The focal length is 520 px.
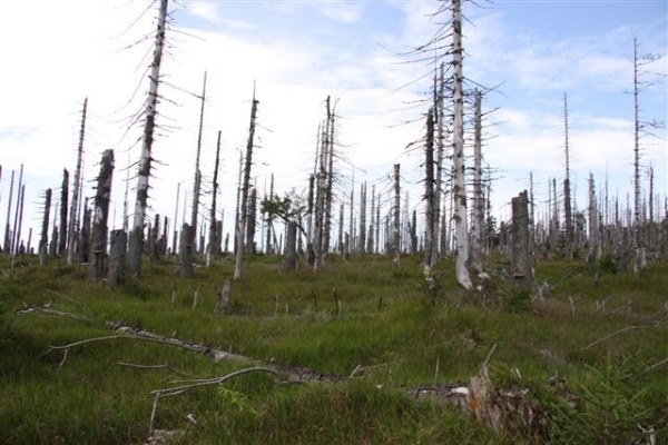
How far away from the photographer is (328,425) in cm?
482

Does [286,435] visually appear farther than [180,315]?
No

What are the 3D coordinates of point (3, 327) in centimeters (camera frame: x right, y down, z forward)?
(-482, 154, 754)

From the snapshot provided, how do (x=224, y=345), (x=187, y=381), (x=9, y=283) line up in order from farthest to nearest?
(x=9, y=283)
(x=224, y=345)
(x=187, y=381)

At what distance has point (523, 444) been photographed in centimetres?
394

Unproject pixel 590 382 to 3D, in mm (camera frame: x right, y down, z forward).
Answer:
(2770, 1724, 5574)

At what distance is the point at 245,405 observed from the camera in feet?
16.2

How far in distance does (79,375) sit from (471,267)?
1061 cm

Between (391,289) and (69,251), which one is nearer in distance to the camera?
(391,289)

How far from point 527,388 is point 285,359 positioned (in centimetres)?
512

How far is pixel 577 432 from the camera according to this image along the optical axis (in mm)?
3635

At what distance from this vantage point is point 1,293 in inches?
305

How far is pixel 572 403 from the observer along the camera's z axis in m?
4.50

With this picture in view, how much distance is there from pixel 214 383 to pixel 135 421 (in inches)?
35.1

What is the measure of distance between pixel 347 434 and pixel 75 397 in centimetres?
315

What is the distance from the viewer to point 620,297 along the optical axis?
2005 centimetres

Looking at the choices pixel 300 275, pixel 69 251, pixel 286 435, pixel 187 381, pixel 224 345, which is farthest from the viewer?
pixel 69 251

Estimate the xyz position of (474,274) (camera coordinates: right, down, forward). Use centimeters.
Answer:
(388, 143, 1423)

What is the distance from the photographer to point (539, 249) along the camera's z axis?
167ft

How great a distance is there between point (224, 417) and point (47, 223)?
39.0m

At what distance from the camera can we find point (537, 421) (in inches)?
169

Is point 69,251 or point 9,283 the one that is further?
point 69,251

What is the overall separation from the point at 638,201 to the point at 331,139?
58.8ft
